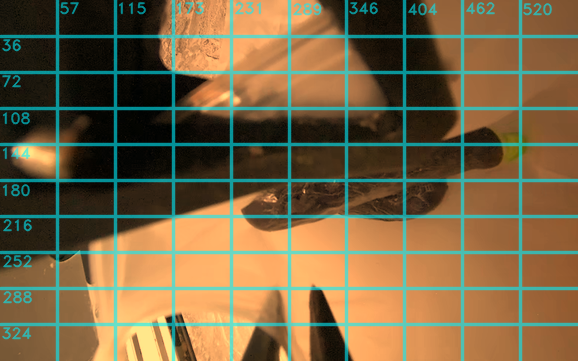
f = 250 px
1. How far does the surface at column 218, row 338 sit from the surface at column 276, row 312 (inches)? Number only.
8.5
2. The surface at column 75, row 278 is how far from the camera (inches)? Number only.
12.8
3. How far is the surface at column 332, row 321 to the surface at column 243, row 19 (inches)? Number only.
13.8
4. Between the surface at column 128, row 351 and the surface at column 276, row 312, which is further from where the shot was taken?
surface at column 128, row 351
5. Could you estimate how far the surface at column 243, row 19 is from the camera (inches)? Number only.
12.6
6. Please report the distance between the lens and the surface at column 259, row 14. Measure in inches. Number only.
12.4
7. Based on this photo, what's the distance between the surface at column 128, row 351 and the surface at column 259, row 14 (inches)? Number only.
15.7
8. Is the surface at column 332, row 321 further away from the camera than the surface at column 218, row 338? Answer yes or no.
no
